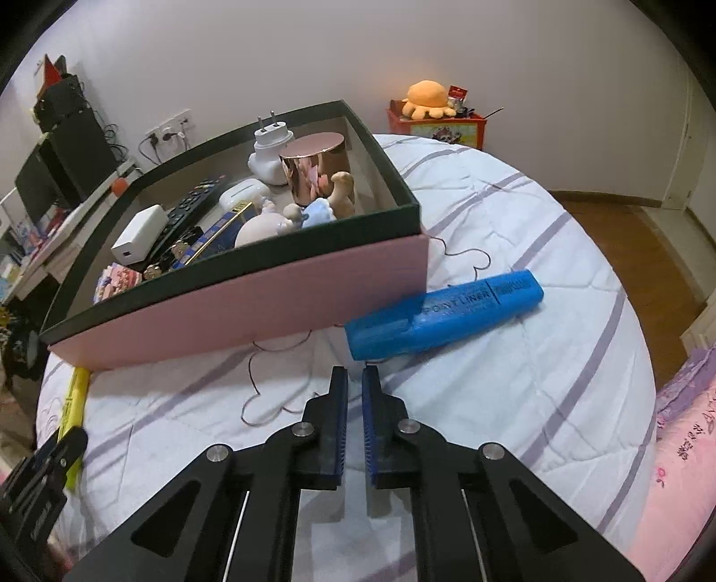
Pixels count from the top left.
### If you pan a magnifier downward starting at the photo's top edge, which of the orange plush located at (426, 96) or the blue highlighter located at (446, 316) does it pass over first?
the orange plush

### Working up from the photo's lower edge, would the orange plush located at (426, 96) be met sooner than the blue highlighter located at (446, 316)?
no

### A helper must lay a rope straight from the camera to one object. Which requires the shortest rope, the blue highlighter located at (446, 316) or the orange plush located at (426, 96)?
the blue highlighter

